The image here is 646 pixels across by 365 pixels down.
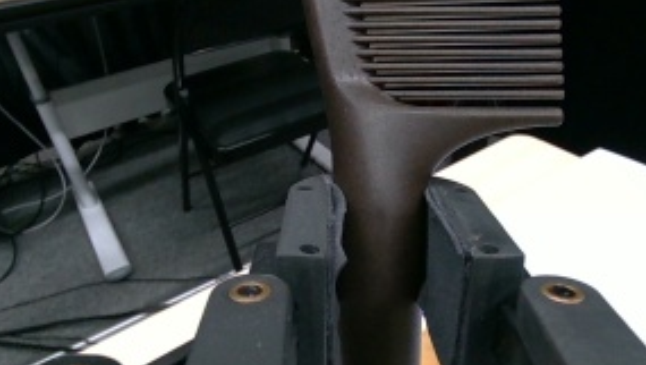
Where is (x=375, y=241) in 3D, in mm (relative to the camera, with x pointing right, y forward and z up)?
(11, 98, -12)

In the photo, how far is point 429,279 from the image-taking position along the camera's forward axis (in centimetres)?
9.6

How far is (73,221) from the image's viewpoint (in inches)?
62.92

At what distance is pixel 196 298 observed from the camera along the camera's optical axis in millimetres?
416

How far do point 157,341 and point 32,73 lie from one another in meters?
1.248

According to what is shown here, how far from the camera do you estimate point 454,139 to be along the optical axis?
0.319 feet

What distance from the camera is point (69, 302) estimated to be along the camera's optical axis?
130.6 centimetres

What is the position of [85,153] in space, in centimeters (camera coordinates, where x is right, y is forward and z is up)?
(-84.8, 180.5, 10.2)

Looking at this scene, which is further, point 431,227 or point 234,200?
point 234,200

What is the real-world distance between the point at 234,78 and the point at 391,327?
1.279 m

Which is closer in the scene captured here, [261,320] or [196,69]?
[261,320]

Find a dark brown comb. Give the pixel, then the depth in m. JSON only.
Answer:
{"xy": [397, 173], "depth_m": 0.097}

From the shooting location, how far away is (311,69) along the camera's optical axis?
133.5cm

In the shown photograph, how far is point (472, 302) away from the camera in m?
0.077

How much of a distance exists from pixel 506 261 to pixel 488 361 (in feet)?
0.058

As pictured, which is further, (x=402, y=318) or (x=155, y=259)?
(x=155, y=259)

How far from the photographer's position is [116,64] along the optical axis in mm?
1773

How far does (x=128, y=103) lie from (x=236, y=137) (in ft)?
2.094
